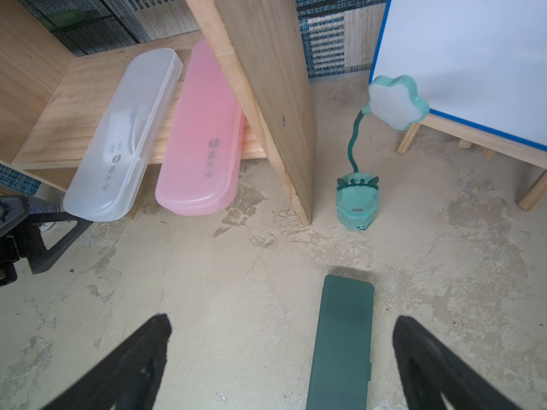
what's the forward distance to the green case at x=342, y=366 from the fingertips along the tool axis
No need to be exact.
=> 5 inches
how much do i slide the jaws over and up or down so they're lined up on the green case
No need to be exact.
=> Right: 3 inches, then down: 9 inches
Compute the distance from the fingertips to the teal toy at x=396, y=104. No need to be exact.
=> 7 inches
how far sideways is the blue-framed whiteboard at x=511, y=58 from the tool tip
No need to be exact.
=> Right: 10 inches
